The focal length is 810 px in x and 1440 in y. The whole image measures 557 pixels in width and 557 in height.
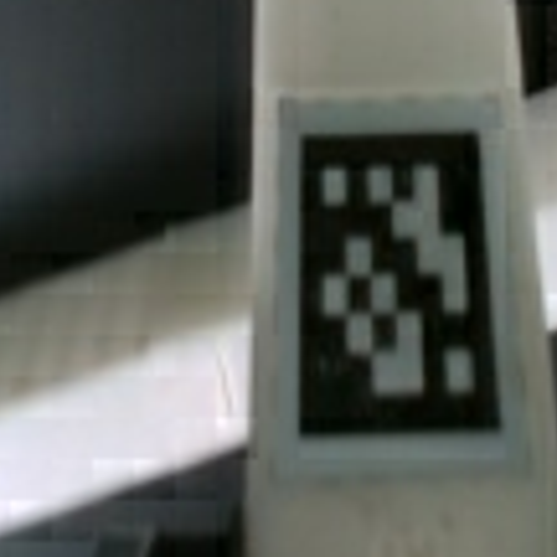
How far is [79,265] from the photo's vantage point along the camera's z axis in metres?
0.23

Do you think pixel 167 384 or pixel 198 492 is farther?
pixel 198 492

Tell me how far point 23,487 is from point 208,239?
56mm

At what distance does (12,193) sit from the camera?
0.22 metres

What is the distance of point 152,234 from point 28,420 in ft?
0.14

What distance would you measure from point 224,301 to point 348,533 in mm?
133

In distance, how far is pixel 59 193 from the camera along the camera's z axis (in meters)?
0.22

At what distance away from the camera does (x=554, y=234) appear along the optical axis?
19.2 centimetres

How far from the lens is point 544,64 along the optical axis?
20.6 centimetres

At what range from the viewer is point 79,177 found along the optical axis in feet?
0.72

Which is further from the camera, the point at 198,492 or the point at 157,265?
the point at 198,492

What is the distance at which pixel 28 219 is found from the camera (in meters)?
0.22

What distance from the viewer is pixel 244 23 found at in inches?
8.06

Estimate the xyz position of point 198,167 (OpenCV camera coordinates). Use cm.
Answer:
(-2.1, -1.7, 21.8)

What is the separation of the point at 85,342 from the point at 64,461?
0.055 feet

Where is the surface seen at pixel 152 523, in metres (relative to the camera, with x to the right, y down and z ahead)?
(-0.038, 0.042, 0.257)

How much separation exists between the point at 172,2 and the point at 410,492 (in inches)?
5.74

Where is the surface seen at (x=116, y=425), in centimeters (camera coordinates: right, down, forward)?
(-3.9, 2.0, 20.4)

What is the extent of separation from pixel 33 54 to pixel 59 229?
29mm

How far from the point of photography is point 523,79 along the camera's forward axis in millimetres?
209
